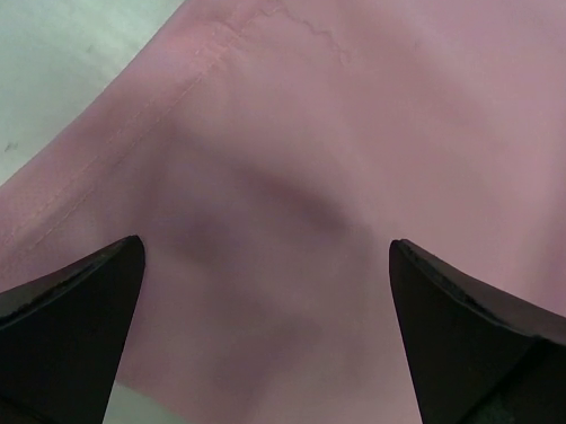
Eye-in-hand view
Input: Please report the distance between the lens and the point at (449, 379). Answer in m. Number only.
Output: 0.099
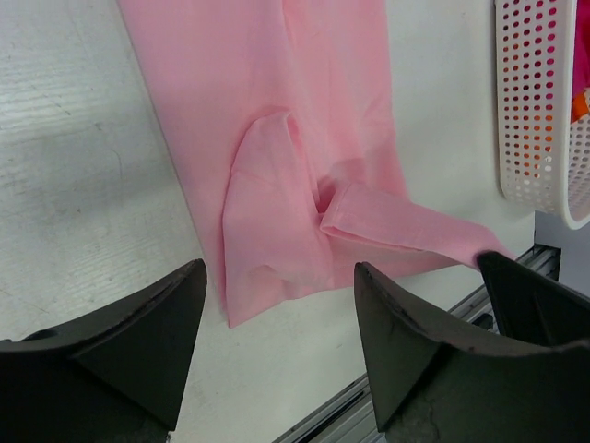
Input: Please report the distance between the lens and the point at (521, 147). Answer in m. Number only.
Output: 0.433
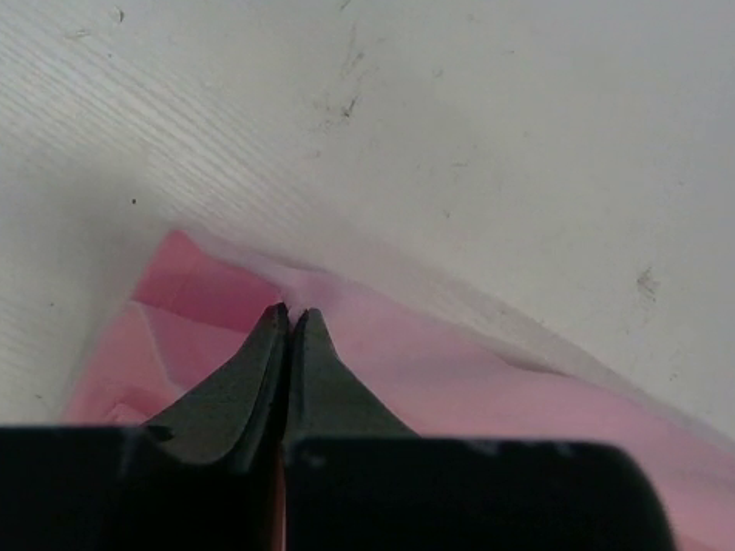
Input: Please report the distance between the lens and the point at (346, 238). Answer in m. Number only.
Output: 0.264
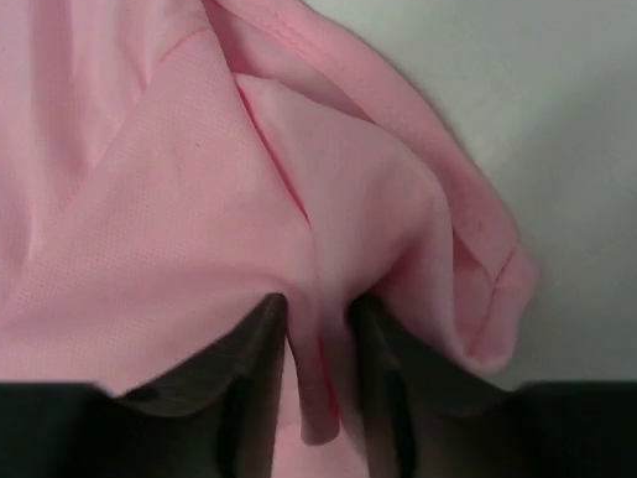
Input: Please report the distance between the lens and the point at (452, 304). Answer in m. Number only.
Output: 0.129
